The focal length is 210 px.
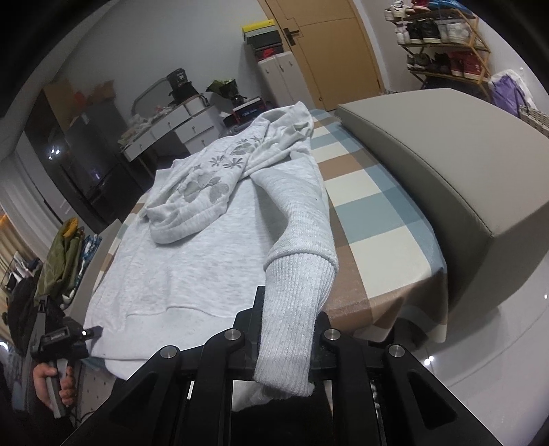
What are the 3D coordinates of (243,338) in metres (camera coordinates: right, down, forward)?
(-0.014, 0.040, 0.077)

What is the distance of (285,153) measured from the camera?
0.357 meters

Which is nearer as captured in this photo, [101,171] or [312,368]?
[312,368]

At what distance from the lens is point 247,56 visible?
1443 millimetres

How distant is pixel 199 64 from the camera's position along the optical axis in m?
1.426

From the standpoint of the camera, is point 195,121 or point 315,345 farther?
point 195,121

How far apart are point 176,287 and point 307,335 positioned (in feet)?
0.629

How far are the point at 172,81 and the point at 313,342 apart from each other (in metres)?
1.990

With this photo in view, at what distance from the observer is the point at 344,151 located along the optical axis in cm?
32.5

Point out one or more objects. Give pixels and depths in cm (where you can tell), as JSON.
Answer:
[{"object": "light grey sweatshirt", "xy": [192, 261]}, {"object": "white dresser", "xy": [178, 127], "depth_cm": 147.8}, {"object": "wooden door", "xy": [329, 45]}, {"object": "shoe rack", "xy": [443, 41]}, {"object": "grey padded headboard", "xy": [446, 165], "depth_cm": 14.7}, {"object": "checked bed cover", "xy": [371, 213], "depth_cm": 21.4}]

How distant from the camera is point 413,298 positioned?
0.519 feet

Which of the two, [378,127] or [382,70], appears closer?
[378,127]

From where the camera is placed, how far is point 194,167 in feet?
1.347

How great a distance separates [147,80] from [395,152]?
2.425m

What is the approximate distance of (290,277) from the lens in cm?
9.9

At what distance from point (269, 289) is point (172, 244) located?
26.1 cm

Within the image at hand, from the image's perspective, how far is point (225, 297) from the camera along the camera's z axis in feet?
0.645

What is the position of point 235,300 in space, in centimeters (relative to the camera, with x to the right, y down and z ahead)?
(-4.1, 6.0, 19.2)
